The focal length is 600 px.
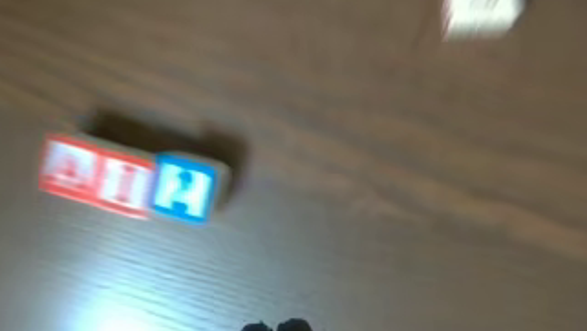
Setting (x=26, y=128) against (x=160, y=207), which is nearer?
(x=160, y=207)

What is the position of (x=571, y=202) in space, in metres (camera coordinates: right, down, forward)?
(0.140, 0.018, 0.306)

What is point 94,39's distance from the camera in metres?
0.33

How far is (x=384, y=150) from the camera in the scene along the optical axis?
31.6 centimetres

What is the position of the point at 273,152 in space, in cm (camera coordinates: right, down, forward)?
(-1.1, -0.7, 32.3)

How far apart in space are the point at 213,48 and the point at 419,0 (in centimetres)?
11.3

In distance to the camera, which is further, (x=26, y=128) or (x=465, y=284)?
(x=26, y=128)

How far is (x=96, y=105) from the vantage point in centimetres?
33.4

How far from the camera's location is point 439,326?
31.8cm

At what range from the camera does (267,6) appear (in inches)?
12.56

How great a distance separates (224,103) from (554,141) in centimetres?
17.3

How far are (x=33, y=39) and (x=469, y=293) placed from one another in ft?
0.92

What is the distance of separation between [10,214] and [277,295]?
16.5 cm

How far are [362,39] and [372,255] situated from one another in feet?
0.38

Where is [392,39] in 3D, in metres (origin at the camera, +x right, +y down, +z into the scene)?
(0.051, -0.066, 0.313)

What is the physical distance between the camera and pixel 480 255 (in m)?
0.31

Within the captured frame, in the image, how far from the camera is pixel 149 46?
328mm

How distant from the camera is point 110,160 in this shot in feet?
0.99

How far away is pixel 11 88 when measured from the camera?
34.0cm

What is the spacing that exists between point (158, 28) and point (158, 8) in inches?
0.44
